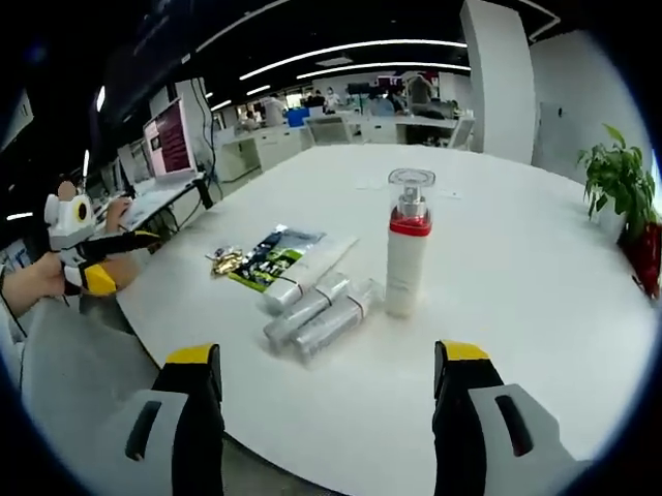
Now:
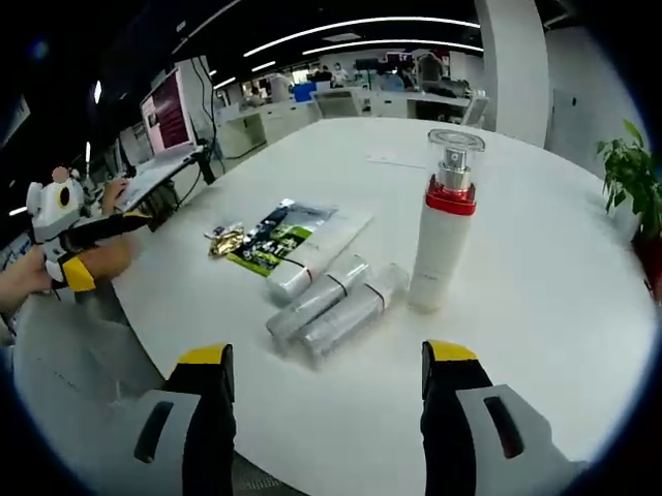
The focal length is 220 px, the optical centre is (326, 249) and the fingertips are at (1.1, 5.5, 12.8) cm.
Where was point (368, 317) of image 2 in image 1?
[348, 323]
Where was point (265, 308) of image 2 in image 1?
[262, 317]
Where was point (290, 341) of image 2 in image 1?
[283, 342]
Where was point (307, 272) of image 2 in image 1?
[298, 287]
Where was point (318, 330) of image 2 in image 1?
[308, 334]
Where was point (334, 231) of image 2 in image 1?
[322, 253]
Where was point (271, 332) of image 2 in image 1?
[268, 336]
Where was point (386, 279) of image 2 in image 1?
[365, 291]
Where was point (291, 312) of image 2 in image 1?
[284, 320]
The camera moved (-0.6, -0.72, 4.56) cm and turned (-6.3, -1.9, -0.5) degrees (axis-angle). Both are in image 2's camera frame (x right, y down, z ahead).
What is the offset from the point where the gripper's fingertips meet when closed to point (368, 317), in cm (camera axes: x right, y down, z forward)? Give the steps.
Match in image 1: (348, 323)
Lens distortion: small
With the camera's turn undone = (348, 323) rotated by (6.3, 1.9, 0.5) degrees = (354, 297)
Parallax in y = 297 - 317 = -20 px
Pixels from centre = 297 - 249 = 48 px
Depth = (focal length * move down - pixels from centre * move ahead) / parallax = (220 * (-0.72) - 48 * 4.56) / (-20) = (-158.4 - 218.88) / (-20) = -377.28 / (-20) = 18.9 cm
Right of the camera ≈ 3.8 cm
Down from the camera ≈ 6.2 cm
From the fingertips = (right, down, depth) - fingertips = (3.8, 6.2, 18.9) - (1.1, 5.5, 12.8) = (2.7, 0.7, 6.1) cm
Between the fingers? no
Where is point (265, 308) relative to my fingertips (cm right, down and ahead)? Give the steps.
Match in image 1: (262, 317)
Lens distortion: too large to triangulate
Estimated depth ≈ 24.3 cm
Right of the camera ≈ -7.2 cm
Down from the camera ≈ 6.9 cm
From the fingertips = (right, down, depth) - fingertips = (-7.2, 6.9, 24.3) - (1.1, 5.5, 12.8) = (-8.3, 1.4, 11.5) cm
Between the fingers? no
